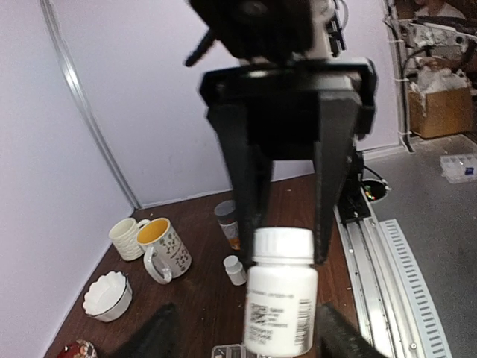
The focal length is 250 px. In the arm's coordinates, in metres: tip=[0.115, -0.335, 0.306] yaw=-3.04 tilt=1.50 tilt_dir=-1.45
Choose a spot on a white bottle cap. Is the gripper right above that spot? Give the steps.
White bottle cap: at (279, 245)
Where the gripper would land: (253, 325)
Error right in the picture ≈ 0.018 m
Error up in the picture ≈ 0.023 m
Picture right, in the arm's axes = (cos(yaw), sin(yaw)) = (cos(-3.04), sin(-3.04)) = (-0.995, -0.101)
Picture up, in the arm's axes = (-sin(yaw), cos(yaw)) = (0.101, -0.995)
Move = error right × picture right + error up × picture up = 0.018 × (-0.995, -0.101) + 0.023 × (0.101, -0.995) = (-0.016, -0.025) m
New position = tip + move = (0.115, -0.335) + (-0.016, -0.025) = (0.099, -0.360) m
Length of the move = √((-0.016)² + (-0.025)²) = 0.030 m
Lined up (within 0.02 m)? 0.030 ≥ 0.02, so no
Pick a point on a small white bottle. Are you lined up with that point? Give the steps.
Small white bottle: at (282, 286)
Where the gripper would land: (253, 325)
Error right in the picture ≈ 0.016 m
Error up in the picture ≈ 0.008 m
Picture right, in the arm's axes = (cos(yaw), sin(yaw)) = (cos(-3.04), sin(-3.04)) = (-0.995, -0.101)
Picture up, in the arm's axes = (-sin(yaw), cos(yaw)) = (0.101, -0.995)
Move = error right × picture right + error up × picture up = 0.016 × (-0.995, -0.101) + 0.008 × (0.101, -0.995) = (-0.015, -0.010) m
New position = tip + move = (0.115, -0.335) + (-0.015, -0.010) = (0.100, -0.345) m
Length of the move = √((-0.015)² + (-0.010)²) = 0.018 m
Lined up (within 0.02 m)? 0.018 < 0.02, so yes
